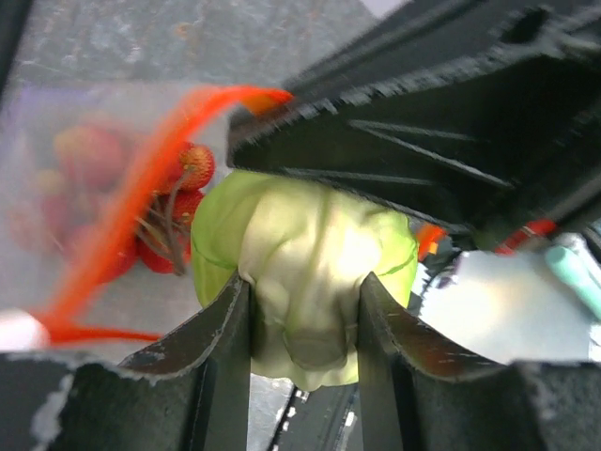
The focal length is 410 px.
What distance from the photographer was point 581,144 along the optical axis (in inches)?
3.71

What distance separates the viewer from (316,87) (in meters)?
0.105

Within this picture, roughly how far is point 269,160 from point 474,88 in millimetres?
56

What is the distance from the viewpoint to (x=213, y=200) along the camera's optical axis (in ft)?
0.468

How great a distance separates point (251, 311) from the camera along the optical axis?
0.367 ft

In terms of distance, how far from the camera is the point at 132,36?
14.28 inches

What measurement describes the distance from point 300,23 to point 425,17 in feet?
1.413

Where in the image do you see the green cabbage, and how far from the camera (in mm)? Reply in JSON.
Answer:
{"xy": [303, 235], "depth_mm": 125}

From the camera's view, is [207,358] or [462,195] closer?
[207,358]

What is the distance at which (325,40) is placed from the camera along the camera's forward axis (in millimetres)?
499

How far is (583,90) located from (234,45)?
390 mm

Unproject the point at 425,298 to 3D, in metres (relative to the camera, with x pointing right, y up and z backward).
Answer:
(0.151, -0.088, -0.483)

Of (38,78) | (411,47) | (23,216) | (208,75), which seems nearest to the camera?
(411,47)

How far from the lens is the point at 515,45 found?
0.269ft

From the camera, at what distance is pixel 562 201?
102 mm

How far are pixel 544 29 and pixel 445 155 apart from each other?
0.039 m

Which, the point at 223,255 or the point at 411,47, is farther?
the point at 223,255

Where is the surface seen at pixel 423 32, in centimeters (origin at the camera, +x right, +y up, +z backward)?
(3.0, 4.6, -9.6)
